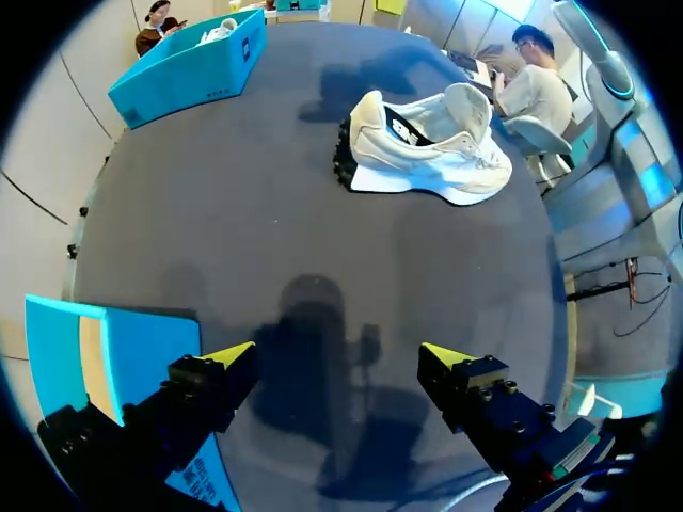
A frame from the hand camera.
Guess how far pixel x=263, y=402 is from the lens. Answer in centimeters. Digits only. 20.3
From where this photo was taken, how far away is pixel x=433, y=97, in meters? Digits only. 0.206
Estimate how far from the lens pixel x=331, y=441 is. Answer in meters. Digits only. 0.198
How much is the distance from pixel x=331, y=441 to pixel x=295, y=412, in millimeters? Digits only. 56
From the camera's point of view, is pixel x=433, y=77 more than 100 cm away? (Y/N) N
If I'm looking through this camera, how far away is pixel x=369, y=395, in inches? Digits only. 8.6
